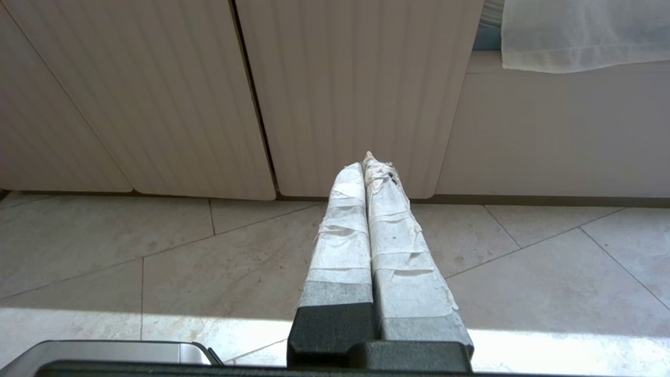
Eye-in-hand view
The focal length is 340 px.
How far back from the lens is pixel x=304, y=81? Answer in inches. 26.3
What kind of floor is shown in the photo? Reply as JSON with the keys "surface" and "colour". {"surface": "tiled floor", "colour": "beige"}
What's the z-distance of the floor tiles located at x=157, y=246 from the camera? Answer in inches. 34.8
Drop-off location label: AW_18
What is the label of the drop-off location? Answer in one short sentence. The drop-off location is labelled AW_18.
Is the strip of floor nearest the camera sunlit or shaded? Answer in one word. Sunlit
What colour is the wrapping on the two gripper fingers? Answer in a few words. White, slightly dirty
